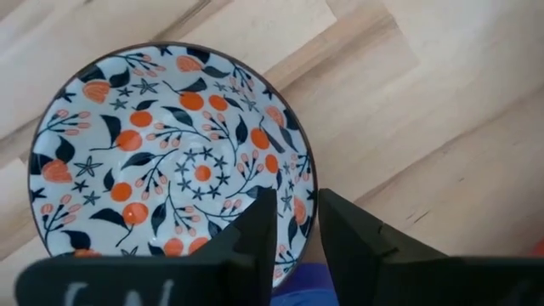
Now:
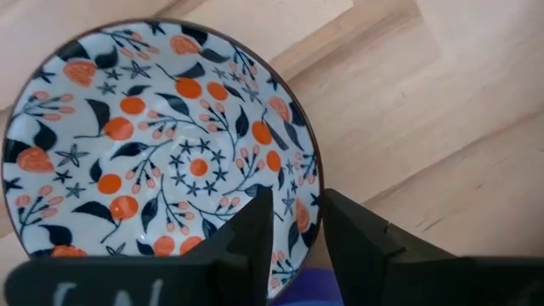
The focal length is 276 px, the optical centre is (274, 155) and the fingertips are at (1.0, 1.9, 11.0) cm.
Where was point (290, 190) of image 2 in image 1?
[288, 189]
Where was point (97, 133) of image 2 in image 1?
[109, 146]
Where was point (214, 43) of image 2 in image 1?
[216, 61]
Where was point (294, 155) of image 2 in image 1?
[290, 156]
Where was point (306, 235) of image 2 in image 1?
[304, 227]
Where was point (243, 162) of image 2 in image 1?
[244, 166]
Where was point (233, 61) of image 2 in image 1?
[232, 76]
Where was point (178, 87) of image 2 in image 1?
[182, 100]
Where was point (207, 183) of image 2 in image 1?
[211, 187]
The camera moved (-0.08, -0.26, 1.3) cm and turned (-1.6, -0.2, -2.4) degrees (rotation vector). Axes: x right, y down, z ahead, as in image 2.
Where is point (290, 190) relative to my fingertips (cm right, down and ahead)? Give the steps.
In image 1: (288, 189)
Lens distortion: small
With the camera's turn undone = (288, 189) rotated by (1.6, 0.2, 2.4) degrees = (288, 182)
Parallax in y = 182 - 190 = -8 px, too small to triangulate
Estimated depth ≈ 11.3 cm
Right of the camera = (x - centre x) · depth / focal length = (290 - 274) · 11.3 / 276 = 0.7 cm
Down from the camera = (y - centre y) · depth / focal length = (190 - 155) · 11.3 / 276 = 1.4 cm
From the fingertips = (right, down, depth) - fingertips = (0.7, 1.4, 11.3) - (1.0, 1.9, 11.0) = (-0.3, -0.5, 0.3) cm
Between the fingers? yes
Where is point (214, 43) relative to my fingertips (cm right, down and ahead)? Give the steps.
In image 1: (216, 61)
Lens distortion: small
With the camera's turn undone = (216, 61) rotated by (1.6, 0.2, 2.4) degrees = (221, 50)
Parallax in x = 221 - 214 = 7 px, too small to triangulate
Estimated depth ≈ 9.5 cm
Right of the camera = (x - centre x) · depth / focal length = (214 - 274) · 9.5 / 276 = -2.1 cm
Down from the camera = (y - centre y) · depth / focal length = (43 - 155) · 9.5 / 276 = -3.9 cm
From the fingertips = (right, down, depth) - fingertips = (-2.1, -3.9, 9.5) - (1.0, 1.9, 11.0) = (-3.1, -5.8, -1.5) cm
Between the fingers? no
